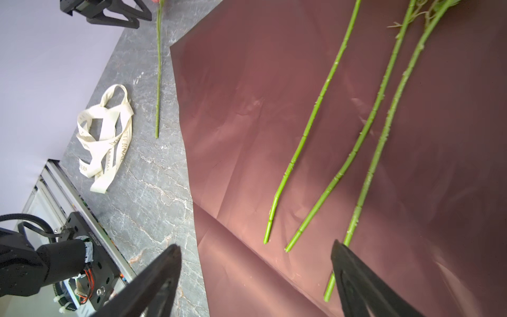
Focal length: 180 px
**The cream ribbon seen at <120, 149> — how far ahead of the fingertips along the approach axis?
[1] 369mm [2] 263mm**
[2] 263mm

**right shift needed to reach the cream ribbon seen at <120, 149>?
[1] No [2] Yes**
[1] No

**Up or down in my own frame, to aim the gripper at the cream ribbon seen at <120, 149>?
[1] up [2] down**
[2] down

